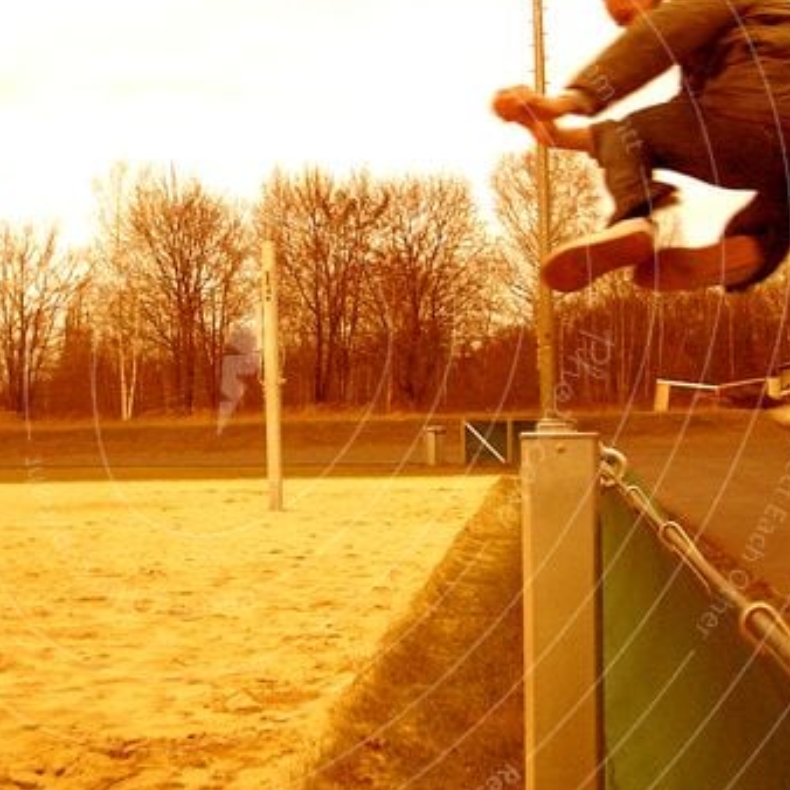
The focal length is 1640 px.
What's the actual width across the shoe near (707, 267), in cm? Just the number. 9.1
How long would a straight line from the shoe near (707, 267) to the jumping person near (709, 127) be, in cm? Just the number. 31.6
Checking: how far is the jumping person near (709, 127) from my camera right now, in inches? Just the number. 144.6
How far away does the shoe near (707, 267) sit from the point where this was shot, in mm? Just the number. 3743
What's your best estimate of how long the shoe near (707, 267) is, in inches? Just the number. 11.8
